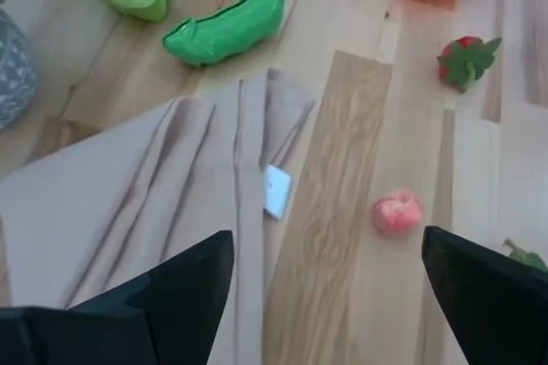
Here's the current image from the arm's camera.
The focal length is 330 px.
(1) In the picture, would the white tag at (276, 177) be moved right or left to get to the strawberry at (466, 59)?
Solution: right
(2) The white tag stays where it is. Does the strawberry at (466, 59) need to move up or down in the image to get there?
Solution: down
(3) Moving 0.1 m along the pointing direction, do the gripper's fingertips undershoot the strawberry at (466, 59)? Answer yes or no.
Solution: Yes
